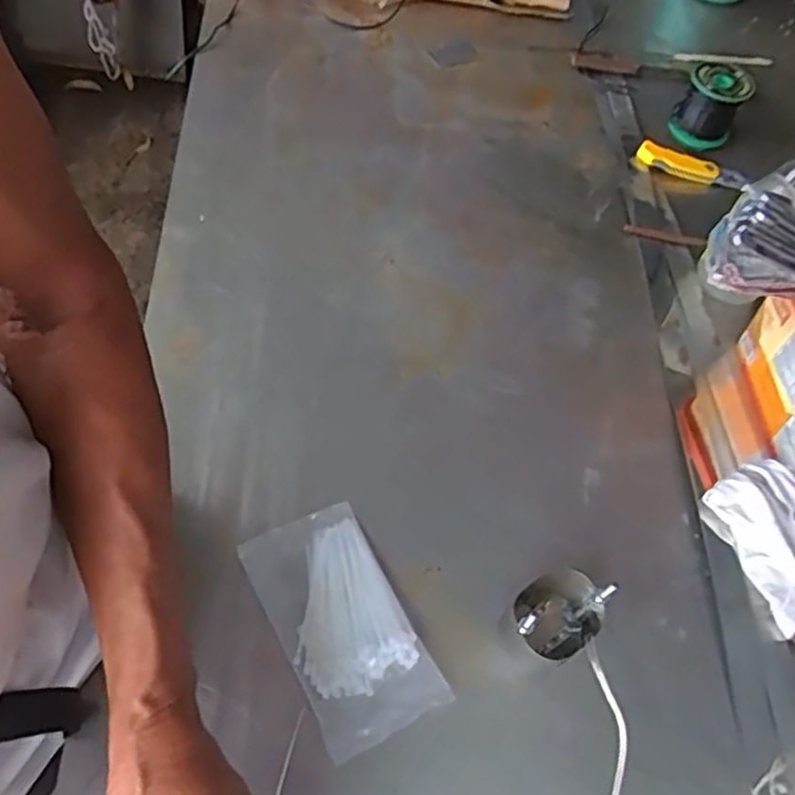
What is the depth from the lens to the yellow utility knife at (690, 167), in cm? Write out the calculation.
Edges: (635, 150), (743, 187)
Actual span across the line of sight ≈ 12.6 cm
Span in pixels = √((743 − 635)² + (187 − 150)²) = 114 px
Focal length ≈ 720 px
Distance = focal length × actual span ÷ span in pixels = 720 × 12.6 ÷ 114 = 79.6 cm
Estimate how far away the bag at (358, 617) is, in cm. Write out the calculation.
Edges: (289, 522), (395, 733)
Actual span across the line of sight ≈ 16.2 cm
Span in pixels = √((395 − 289)² + (733 − 522)²) = 236 px
Distance = focal length × actual span ÷ span in pixels = 720 × 16.2 ÷ 236 = 49.4 cm
